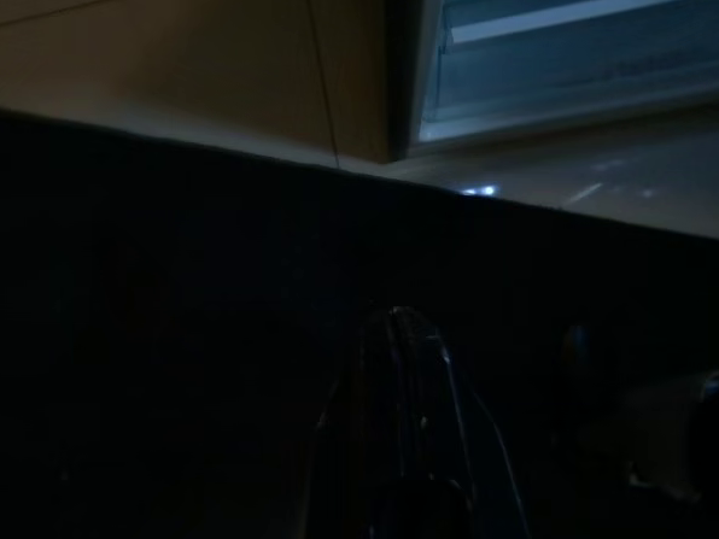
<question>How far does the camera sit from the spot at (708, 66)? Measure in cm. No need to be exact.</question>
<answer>52</answer>
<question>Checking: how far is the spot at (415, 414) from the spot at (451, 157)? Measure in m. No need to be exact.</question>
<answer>0.59</answer>
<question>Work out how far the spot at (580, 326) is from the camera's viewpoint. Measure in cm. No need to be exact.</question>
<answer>60</answer>
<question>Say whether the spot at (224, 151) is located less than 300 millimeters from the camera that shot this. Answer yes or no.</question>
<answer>No</answer>
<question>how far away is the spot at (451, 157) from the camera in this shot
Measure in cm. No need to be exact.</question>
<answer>63</answer>
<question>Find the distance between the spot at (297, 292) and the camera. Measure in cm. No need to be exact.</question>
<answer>64</answer>
